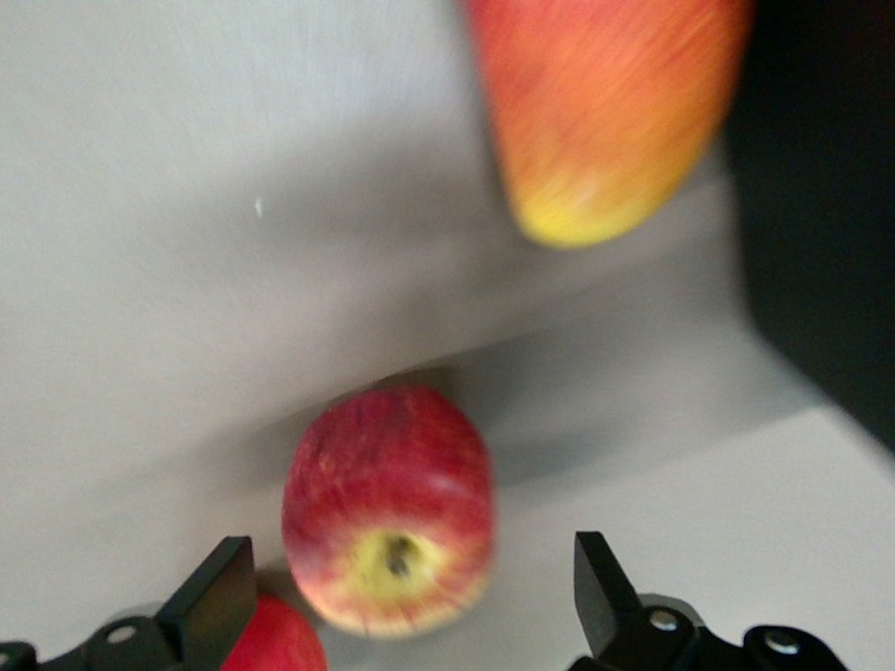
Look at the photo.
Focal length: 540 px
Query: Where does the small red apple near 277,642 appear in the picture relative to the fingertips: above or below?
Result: Below
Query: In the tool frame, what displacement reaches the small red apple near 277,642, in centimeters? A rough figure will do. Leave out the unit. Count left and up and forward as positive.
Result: +6, -6, +4
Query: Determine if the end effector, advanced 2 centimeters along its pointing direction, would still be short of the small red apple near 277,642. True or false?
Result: True
